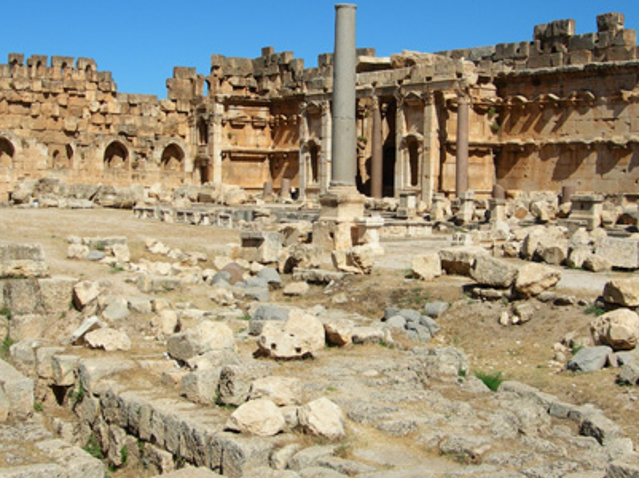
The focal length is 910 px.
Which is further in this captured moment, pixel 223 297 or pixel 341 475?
pixel 223 297

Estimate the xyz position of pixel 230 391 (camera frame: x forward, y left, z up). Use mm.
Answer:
(6841, 665, -1134)

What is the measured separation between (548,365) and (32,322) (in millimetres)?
5642

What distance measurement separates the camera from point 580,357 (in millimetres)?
9874

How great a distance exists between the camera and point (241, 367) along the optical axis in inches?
277

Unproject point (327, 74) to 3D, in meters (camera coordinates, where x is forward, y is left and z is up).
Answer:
(33.62, -0.29, 6.09)

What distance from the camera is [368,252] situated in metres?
15.1

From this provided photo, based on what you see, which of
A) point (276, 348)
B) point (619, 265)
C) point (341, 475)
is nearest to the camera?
point (341, 475)

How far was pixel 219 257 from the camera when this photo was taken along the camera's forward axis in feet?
54.5

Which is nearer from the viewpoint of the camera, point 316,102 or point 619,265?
point 619,265

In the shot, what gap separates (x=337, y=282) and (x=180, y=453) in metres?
8.18

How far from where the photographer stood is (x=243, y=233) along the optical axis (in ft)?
56.2

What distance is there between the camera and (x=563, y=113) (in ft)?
92.2

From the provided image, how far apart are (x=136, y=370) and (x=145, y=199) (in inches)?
847

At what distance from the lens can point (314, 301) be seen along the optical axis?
45.6ft

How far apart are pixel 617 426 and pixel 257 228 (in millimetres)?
13145

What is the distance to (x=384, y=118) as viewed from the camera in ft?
104

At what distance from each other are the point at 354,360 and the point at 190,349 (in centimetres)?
167

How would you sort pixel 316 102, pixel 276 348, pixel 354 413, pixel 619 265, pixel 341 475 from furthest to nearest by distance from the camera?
1. pixel 316 102
2. pixel 619 265
3. pixel 276 348
4. pixel 354 413
5. pixel 341 475

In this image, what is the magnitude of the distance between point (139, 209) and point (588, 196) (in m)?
12.0

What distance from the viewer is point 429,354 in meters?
9.54

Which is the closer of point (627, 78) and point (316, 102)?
point (627, 78)

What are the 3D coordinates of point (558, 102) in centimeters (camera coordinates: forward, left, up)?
(2806, -737, 420)
